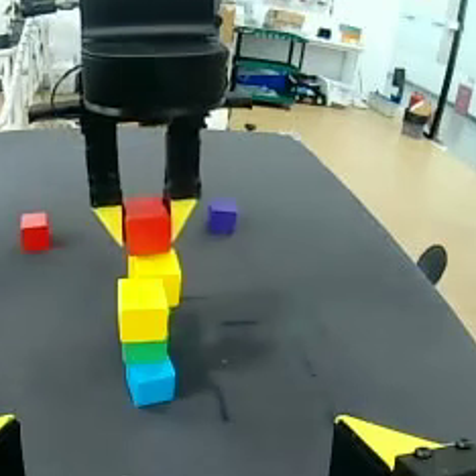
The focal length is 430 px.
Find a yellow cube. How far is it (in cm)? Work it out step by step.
Position in the image: (141, 298)
Opposite edges: (143, 279), (143, 340)
Size in the image = 340 − 279 = 61 px
Real size ≈ 4.0 cm
Depth = focal length × real size ÷ size in the image = 430 × 4.0 ÷ 61 = 28.2 cm
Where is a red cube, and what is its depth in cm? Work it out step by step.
Position in the image: (145, 214)
Opposite edges: (148, 198), (148, 255)
Size in the image = 255 − 198 = 57 px
Real size ≈ 4.0 cm
Depth = focal length × real size ÷ size in the image = 430 × 4.0 ÷ 57 = 30.2 cm
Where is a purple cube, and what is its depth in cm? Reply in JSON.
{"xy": [222, 214], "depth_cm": 49.6}
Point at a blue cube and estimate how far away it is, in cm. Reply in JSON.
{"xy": [149, 379], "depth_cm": 29.2}
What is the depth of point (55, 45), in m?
3.63
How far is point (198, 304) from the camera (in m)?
0.41
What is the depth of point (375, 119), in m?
4.13
